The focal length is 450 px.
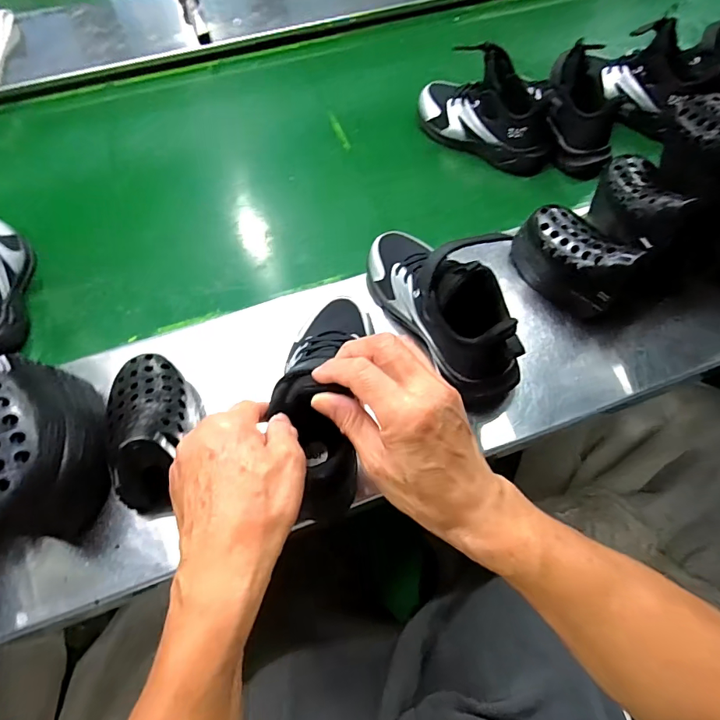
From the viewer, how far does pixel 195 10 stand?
2.476ft

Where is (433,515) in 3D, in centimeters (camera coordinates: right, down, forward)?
(4.5, 9.4, 27.0)

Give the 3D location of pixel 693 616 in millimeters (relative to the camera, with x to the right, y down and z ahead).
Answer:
(188, 145, 251)

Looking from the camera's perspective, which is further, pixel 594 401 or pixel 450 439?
pixel 594 401

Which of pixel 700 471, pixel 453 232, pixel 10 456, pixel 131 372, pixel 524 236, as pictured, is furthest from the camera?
pixel 700 471

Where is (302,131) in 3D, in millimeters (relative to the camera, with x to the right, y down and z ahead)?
(-86, -344, 670)

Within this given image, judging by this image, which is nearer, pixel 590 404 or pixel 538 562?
pixel 538 562

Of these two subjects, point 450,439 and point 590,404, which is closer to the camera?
point 450,439

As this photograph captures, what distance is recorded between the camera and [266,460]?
0.880 ft

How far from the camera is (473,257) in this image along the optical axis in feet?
1.73

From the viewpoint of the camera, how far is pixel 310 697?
432 millimetres

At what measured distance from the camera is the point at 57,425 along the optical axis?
346 mm

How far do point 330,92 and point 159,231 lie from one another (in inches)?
14.06

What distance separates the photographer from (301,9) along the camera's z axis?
0.83 m

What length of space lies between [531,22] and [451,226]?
1.569 ft

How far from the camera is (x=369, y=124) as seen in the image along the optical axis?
669 millimetres

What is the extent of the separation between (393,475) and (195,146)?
610 mm

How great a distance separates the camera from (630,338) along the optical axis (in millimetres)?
450

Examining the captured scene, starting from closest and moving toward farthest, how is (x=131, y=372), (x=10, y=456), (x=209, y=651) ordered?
(x=209, y=651)
(x=10, y=456)
(x=131, y=372)

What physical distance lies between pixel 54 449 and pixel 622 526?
0.83 m

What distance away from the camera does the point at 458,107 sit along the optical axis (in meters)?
0.61

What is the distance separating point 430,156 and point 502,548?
543 millimetres

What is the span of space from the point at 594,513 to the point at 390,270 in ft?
2.03
